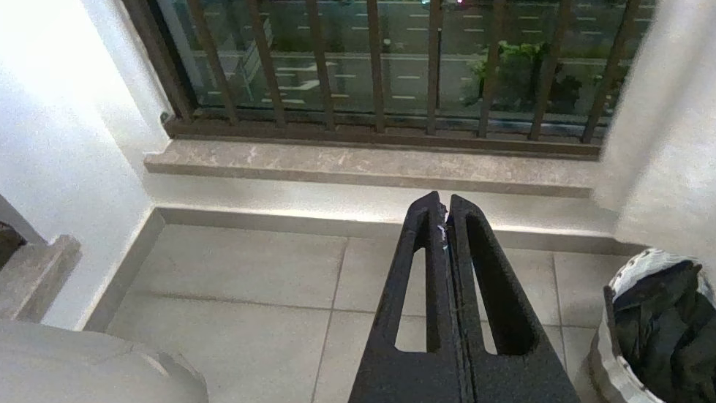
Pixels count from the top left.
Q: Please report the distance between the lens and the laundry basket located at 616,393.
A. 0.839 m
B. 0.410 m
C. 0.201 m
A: A.
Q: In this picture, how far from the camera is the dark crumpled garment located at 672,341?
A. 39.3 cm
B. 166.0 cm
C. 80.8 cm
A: C.
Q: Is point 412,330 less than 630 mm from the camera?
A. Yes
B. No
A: B.
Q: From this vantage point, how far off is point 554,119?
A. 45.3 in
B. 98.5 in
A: A.
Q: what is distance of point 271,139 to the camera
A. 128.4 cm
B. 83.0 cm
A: A.
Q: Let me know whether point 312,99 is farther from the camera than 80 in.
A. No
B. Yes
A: A.
